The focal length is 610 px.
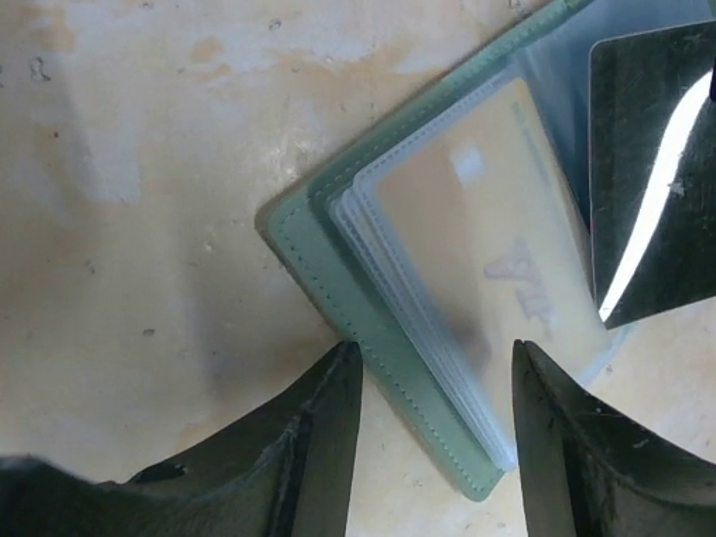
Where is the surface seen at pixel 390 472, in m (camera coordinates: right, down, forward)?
(0.009, 0.055, 0.165)

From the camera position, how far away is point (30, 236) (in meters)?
0.124

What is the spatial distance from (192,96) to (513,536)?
157mm

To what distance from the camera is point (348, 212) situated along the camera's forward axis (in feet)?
0.459

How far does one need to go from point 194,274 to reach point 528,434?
78 millimetres

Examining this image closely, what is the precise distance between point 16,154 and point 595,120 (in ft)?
0.410

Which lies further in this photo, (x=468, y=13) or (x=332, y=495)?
(x=468, y=13)

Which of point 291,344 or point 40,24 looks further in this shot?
point 291,344

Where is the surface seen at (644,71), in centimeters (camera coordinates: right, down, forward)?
(6.9, -4.7, 13.9)

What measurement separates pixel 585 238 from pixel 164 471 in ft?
0.437

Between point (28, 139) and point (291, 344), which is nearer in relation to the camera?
point (28, 139)

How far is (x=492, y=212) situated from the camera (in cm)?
15.6

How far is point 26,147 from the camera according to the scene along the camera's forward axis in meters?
0.122

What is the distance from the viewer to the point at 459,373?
15.8 centimetres

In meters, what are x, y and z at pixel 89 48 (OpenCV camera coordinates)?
(-0.051, -0.042, 0.124)

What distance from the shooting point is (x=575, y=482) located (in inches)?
2.97

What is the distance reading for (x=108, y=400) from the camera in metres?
0.133

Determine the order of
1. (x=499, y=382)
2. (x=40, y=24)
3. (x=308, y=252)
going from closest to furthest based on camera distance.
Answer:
(x=40, y=24)
(x=308, y=252)
(x=499, y=382)

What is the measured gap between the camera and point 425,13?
15.1 cm

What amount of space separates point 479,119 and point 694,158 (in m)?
0.058

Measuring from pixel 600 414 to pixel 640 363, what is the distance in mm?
125

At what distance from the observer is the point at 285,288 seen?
5.75 inches

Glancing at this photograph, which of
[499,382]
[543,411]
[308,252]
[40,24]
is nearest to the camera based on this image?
[543,411]
